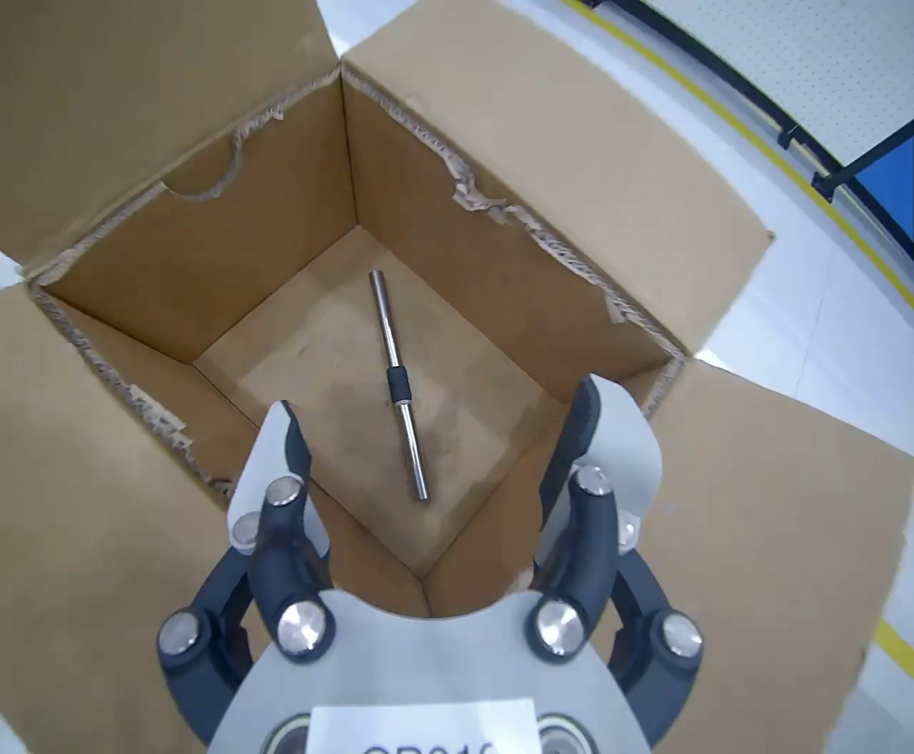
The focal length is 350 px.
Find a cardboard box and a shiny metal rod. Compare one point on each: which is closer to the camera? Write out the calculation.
Cardboard box: pixel (208, 187), depth ≈ 20.7 cm
Shiny metal rod: pixel (401, 399), depth ≈ 31.2 cm
Depths: 20.7 < 31.2
Closer: cardboard box
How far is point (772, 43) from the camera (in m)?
1.252
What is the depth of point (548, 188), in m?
0.213
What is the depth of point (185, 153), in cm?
18.5
